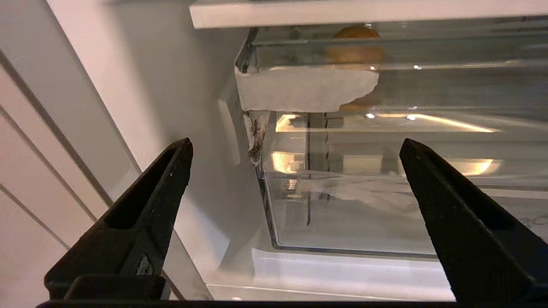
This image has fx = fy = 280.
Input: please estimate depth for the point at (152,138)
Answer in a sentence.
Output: The z-distance from the camera to the point at (152,138) is 124 millimeters.
